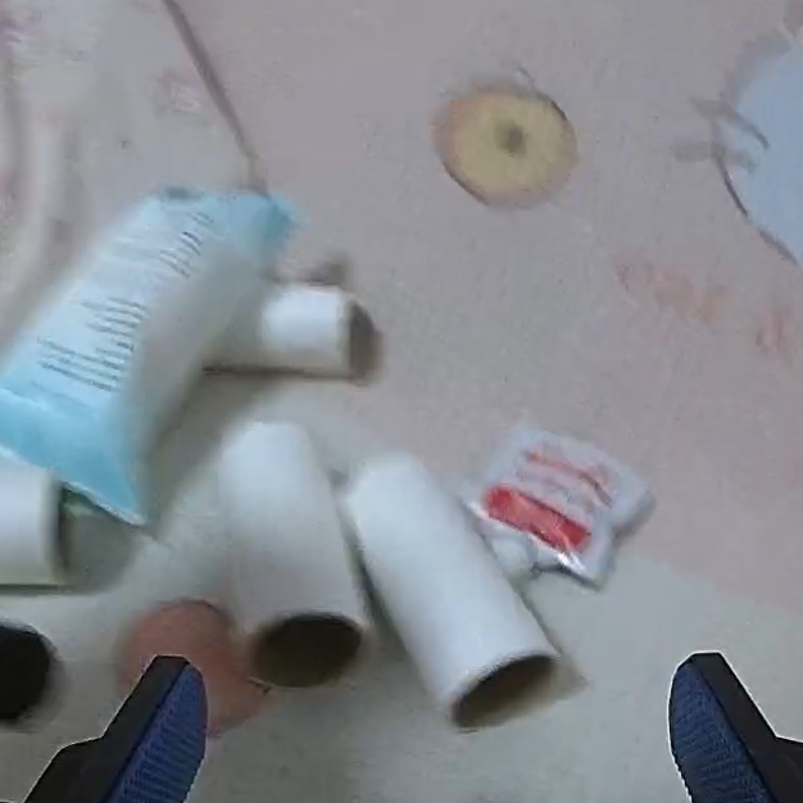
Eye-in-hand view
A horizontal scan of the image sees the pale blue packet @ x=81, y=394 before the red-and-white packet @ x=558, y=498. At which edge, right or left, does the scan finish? right
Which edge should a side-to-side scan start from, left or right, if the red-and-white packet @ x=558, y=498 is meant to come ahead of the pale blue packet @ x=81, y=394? right
